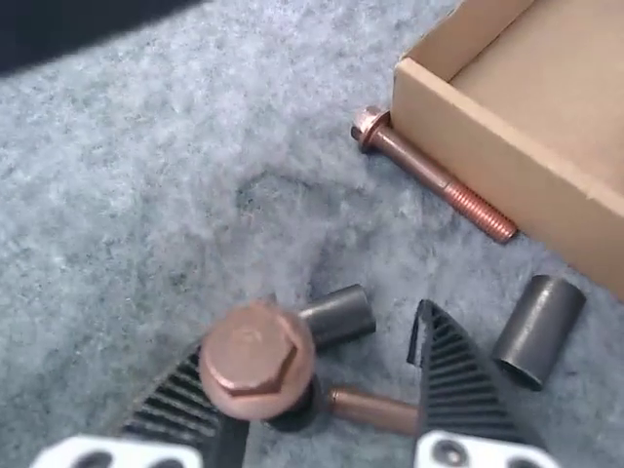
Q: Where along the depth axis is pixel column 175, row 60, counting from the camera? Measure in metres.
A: 0.215 m
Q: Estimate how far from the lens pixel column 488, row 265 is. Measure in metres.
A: 0.161 m
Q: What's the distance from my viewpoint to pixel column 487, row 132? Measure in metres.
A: 0.141 m
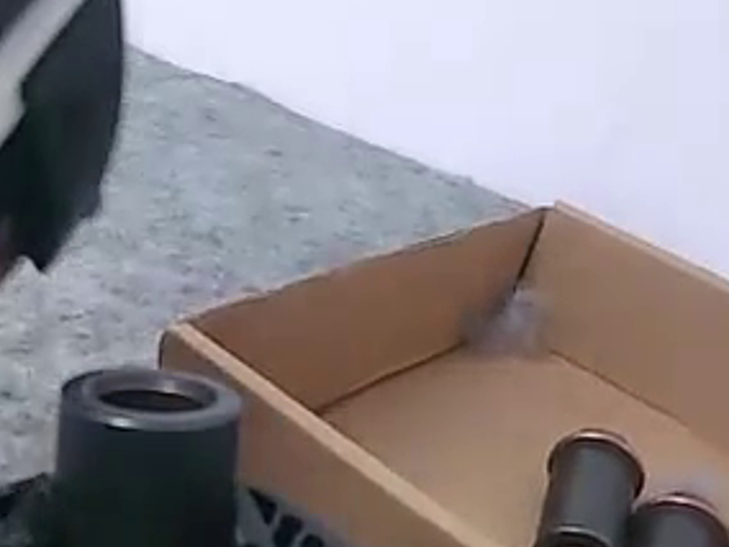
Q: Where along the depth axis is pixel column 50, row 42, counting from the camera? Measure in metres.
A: 0.157 m
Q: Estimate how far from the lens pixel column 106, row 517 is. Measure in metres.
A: 0.107 m
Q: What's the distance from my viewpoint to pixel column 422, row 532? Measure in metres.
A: 0.189 m
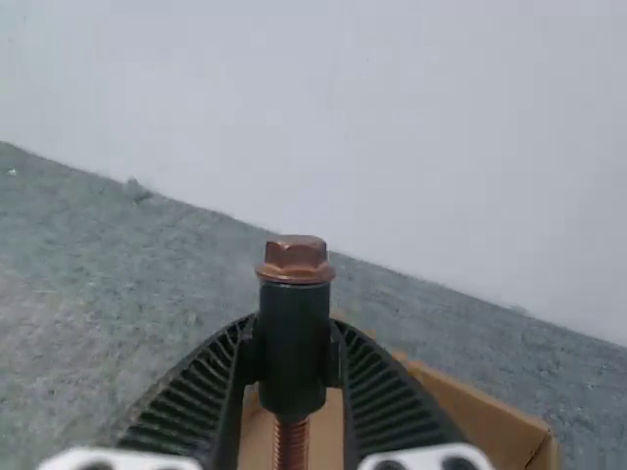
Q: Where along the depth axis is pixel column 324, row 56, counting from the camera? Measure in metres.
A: 0.361 m
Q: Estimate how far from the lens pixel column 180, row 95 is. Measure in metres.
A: 0.433 m
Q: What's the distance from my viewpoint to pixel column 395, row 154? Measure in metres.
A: 0.376 m
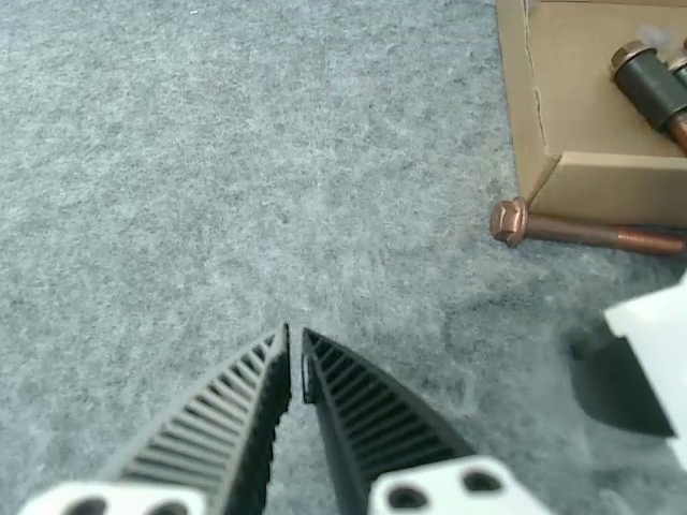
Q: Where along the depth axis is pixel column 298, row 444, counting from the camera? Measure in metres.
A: 0.166 m
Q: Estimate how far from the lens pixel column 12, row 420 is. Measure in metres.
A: 0.175 m
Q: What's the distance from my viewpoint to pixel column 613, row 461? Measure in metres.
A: 0.158 m
